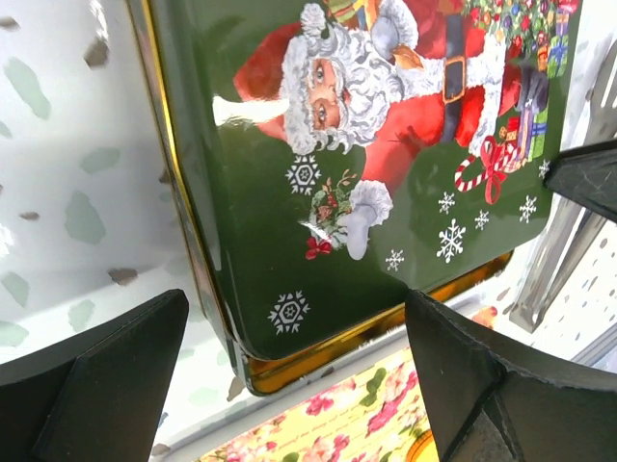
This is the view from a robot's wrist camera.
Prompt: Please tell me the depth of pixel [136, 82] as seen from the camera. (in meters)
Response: 0.132 m

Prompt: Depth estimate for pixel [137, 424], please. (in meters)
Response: 0.105 m

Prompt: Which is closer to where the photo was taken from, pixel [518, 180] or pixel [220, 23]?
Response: pixel [220, 23]

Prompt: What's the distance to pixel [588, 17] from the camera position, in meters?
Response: 0.258 m

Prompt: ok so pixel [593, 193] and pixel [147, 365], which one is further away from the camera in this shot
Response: pixel [593, 193]

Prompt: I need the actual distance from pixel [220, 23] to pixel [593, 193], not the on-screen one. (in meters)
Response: 0.173 m

